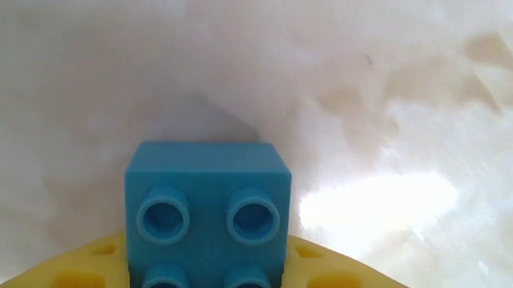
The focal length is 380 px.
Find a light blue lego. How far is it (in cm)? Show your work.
Pixel: (206, 203)
Edges: (126, 244), (285, 244)
Apparent span = 285 - 126 = 159 px
Real span ≈ 3.0 cm
Depth = focal length · real span / apparent span = 380 · 3.0 / 159 = 7.2 cm
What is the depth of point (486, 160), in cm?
9.7
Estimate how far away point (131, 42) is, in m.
0.086
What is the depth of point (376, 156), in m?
0.095
